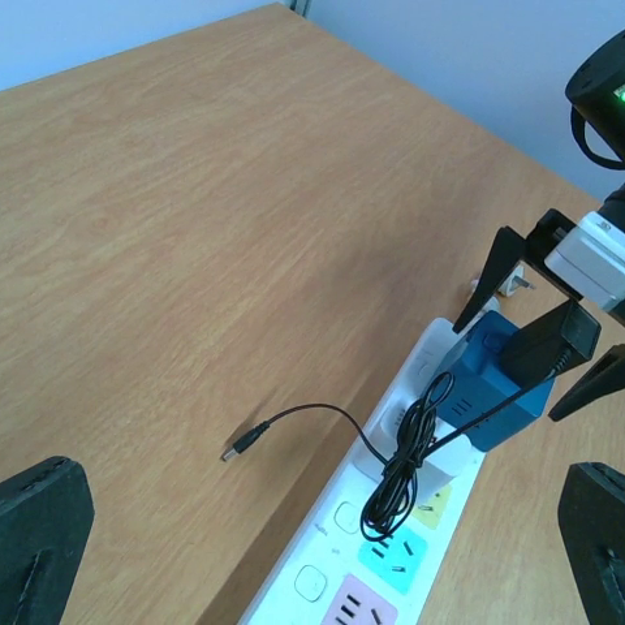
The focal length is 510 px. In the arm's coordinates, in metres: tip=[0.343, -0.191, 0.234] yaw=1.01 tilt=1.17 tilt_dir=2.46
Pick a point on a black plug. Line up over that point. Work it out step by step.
Black plug: at (551, 341)
Spot straight below the gripper: below the picture
Error right in the picture ≈ 0.156 m
Error up in the picture ≈ 0.136 m
Picture right, in the arm's axes = (cos(yaw), sin(yaw)) = (cos(1.01), sin(1.01)) = (0.532, 0.847)
Picture up, in the arm's axes = (-sin(yaw), cos(yaw)) = (-0.847, 0.532)
Move = error right × picture right + error up × picture up = 0.156 × (0.532, 0.847) + 0.136 × (-0.847, 0.532) = (-0.032, 0.204) m
Target = tip + move = (0.343, -0.191) + (-0.032, 0.204) = (0.311, 0.013) m
Distance to move = √((-0.032)² + 0.204²) = 0.206 m
Already lined up (within 0.02 m)? 0.206 ≥ 0.02, so no
